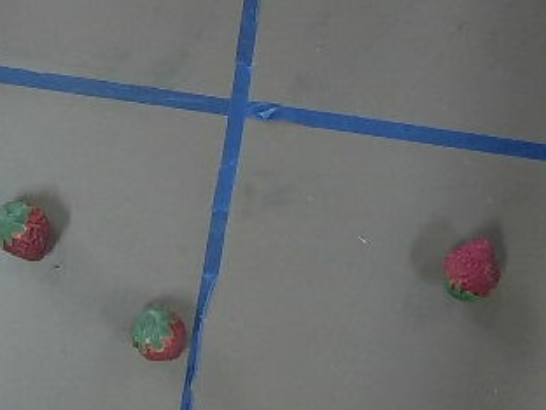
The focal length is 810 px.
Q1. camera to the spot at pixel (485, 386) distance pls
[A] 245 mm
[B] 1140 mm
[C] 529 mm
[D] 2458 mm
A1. C

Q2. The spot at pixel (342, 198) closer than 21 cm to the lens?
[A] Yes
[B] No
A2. B

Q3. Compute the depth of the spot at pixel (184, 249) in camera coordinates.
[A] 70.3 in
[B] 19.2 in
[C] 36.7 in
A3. B

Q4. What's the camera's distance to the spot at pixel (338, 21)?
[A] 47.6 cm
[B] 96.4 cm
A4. A

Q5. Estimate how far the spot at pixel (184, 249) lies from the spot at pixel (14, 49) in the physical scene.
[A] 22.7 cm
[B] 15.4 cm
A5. B

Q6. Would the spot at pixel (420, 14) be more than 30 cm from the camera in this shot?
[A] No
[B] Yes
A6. B

